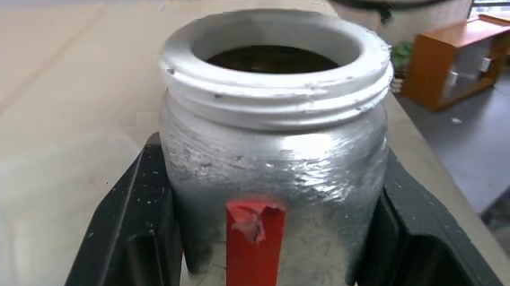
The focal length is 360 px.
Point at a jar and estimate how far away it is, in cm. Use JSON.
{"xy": [273, 114], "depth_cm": 5.3}
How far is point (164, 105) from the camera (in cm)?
6.5
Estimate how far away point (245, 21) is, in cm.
7.4
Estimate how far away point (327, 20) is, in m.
0.07
